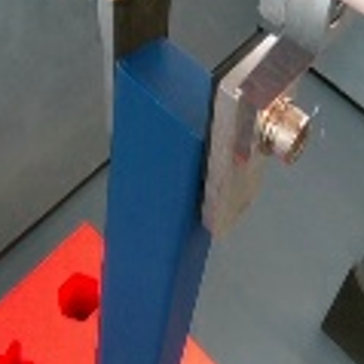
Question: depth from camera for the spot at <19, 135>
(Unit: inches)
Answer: 17.9 inches

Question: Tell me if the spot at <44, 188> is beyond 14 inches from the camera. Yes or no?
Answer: Yes

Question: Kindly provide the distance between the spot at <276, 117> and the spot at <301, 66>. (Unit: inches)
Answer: 0.5 inches

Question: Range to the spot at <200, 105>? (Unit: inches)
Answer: 5.5 inches

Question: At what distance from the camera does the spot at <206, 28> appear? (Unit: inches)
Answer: 23.7 inches

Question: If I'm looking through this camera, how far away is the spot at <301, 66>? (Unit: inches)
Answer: 4.9 inches

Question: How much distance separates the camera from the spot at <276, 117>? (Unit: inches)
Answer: 4.8 inches

